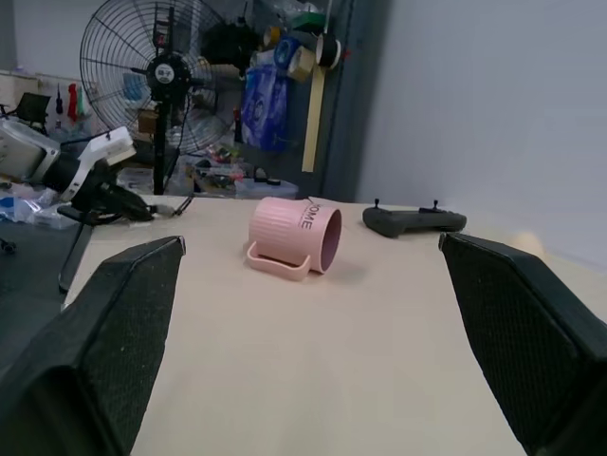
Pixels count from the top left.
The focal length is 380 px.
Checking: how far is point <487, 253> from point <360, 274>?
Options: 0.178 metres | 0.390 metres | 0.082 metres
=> 0.390 metres
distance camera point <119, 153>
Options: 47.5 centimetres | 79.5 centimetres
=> 47.5 centimetres
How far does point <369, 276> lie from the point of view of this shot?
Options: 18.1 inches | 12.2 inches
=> 18.1 inches
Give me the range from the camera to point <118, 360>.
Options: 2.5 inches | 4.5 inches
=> 2.5 inches
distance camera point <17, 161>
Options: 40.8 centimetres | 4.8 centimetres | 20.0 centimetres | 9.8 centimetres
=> 40.8 centimetres
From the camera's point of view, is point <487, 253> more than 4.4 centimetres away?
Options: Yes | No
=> Yes
